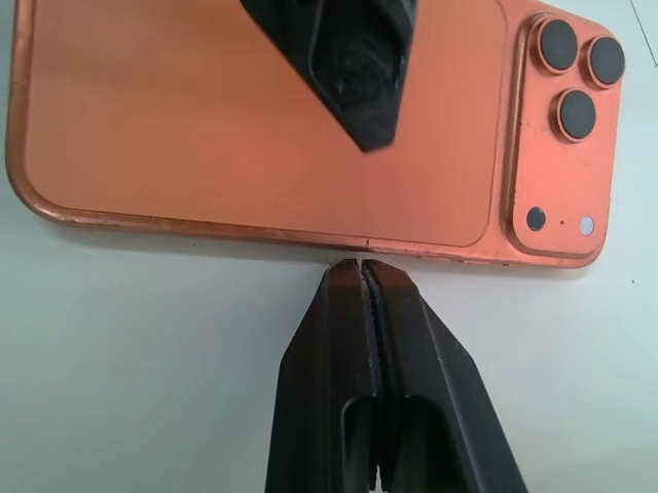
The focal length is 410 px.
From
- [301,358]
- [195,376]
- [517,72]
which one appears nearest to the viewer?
[301,358]

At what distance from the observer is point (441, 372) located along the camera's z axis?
6.0 centimetres

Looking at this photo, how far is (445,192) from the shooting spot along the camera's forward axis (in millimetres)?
106

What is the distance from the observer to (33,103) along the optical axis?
0.247 ft

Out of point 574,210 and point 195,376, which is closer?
point 195,376

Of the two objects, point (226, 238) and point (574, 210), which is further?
point (574, 210)

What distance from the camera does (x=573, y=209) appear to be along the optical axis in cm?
12.1

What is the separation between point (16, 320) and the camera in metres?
0.08

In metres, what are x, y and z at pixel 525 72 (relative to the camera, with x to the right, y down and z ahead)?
(0.058, -0.050, 0.115)

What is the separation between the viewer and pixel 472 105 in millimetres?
108

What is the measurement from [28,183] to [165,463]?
6.1cm

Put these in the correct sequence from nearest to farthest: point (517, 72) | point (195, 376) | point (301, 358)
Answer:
point (301, 358) → point (195, 376) → point (517, 72)

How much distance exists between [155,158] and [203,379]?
0.05 m

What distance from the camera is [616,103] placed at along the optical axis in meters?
0.13

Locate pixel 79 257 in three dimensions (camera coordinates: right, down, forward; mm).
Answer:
(-52, 2, 86)

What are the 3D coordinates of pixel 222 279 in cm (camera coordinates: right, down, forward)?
(-2.4, 0.8, 9.4)

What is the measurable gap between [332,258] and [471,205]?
0.04m

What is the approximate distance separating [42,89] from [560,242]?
0.14 metres

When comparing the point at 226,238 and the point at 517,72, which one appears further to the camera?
the point at 517,72

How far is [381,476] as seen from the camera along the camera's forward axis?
2.53 inches

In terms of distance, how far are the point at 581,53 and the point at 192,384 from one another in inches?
5.52

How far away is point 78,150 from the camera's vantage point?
0.255 feet

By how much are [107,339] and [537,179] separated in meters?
0.12
